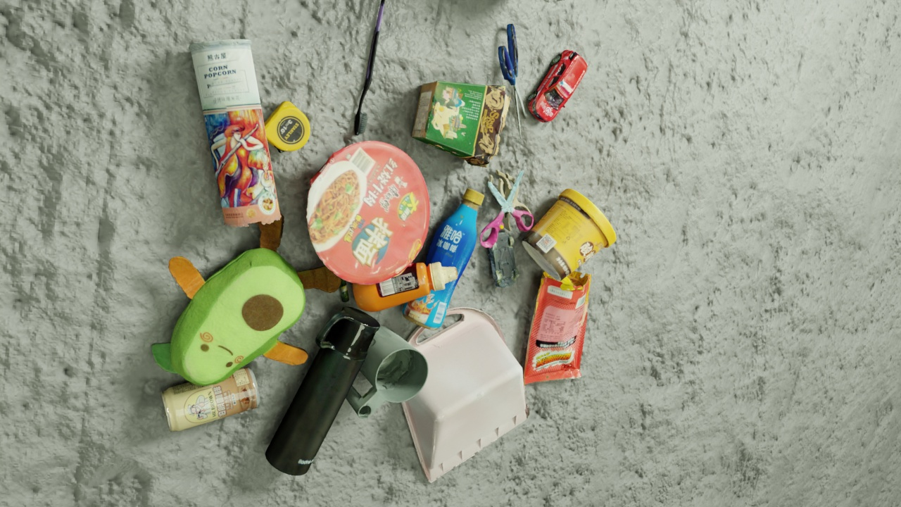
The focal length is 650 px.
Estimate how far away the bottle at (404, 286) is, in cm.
92.9
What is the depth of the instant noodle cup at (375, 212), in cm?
88.3
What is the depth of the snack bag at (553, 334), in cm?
113.5
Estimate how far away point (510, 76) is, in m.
0.945
